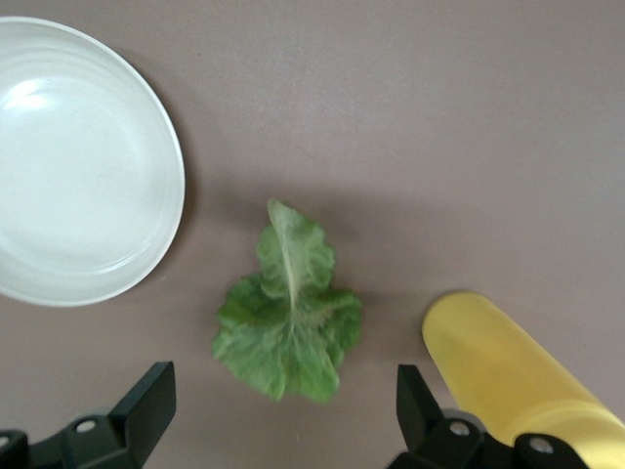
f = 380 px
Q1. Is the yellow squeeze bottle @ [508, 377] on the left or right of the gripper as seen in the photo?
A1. right

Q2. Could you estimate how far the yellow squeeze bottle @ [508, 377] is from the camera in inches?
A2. 8.1 inches

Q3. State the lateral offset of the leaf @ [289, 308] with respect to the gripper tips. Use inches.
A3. 0.3 inches left

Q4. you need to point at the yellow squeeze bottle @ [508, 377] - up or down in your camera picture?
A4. down

